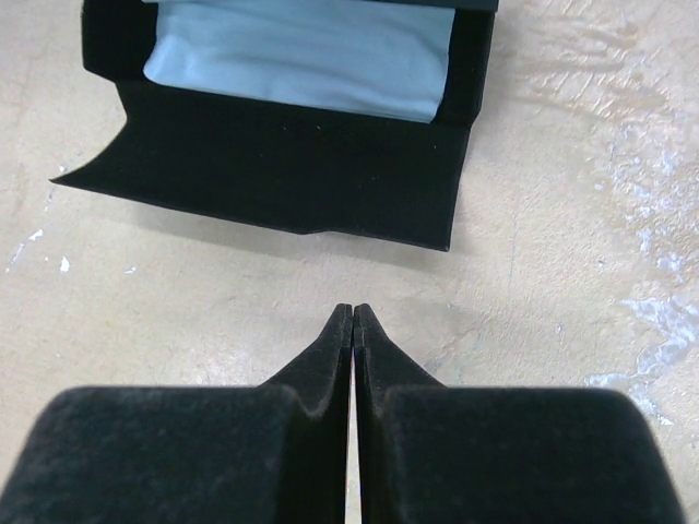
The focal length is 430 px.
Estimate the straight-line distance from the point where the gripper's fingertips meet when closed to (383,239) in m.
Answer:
0.052

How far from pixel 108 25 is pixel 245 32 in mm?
56

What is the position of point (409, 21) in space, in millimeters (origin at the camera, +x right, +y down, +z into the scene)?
(22, -106, 183)

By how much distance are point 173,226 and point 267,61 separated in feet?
0.290

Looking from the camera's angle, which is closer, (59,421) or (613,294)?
(59,421)

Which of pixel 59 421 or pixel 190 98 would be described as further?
pixel 190 98

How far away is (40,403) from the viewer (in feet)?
0.730

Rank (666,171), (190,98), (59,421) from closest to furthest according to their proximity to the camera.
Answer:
(59,421) < (666,171) < (190,98)

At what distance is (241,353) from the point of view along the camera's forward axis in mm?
204

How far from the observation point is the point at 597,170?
17.6 cm

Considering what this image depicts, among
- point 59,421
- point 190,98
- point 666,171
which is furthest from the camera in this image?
point 190,98

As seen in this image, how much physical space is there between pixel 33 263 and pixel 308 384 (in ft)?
0.693

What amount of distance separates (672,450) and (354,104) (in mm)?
199

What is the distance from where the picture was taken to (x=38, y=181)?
0.705 feet

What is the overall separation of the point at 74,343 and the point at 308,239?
13.5 centimetres

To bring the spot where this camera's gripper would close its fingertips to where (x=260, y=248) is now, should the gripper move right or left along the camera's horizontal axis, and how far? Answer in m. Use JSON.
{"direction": "left", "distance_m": 0.044}

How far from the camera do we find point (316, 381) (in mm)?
81

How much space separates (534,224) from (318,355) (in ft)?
0.409

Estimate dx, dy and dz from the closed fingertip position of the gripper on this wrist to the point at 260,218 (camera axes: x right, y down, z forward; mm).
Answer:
(-39, -36, 30)

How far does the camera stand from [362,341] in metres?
0.107

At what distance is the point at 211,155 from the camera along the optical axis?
18.7 centimetres

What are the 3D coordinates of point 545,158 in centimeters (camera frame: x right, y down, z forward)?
(7.9, -4.6, 17.9)

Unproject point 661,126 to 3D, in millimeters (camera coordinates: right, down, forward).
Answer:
(123, -57, 172)

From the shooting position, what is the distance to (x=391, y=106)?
184 millimetres

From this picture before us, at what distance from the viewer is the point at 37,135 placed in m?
0.213

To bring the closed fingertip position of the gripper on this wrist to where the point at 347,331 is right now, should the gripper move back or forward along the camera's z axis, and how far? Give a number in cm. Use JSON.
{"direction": "back", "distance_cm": 3.5}
